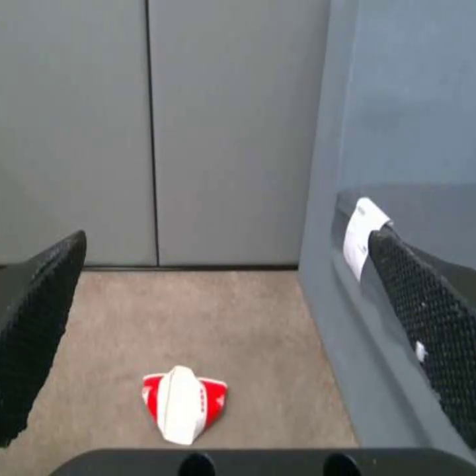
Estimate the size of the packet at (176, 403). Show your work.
Real size ≈ 14.9 cm
Edges: (142, 389), (216, 420)
Size in pixels = √((216 − 142)² + (420 − 389)²) = 80 px
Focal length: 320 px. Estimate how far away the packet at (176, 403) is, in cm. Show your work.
Depth = focal length × real size ÷ size in pixels = 320 × 14.9 ÷ 80 = 59.6 cm
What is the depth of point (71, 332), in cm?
77.0
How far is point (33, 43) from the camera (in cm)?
72.4
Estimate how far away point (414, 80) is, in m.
0.590
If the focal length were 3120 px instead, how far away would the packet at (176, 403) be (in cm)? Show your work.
Depth = focal length × real size ÷ size in pixels = 3120 × 14.9 ÷ 80 = 581.1 cm
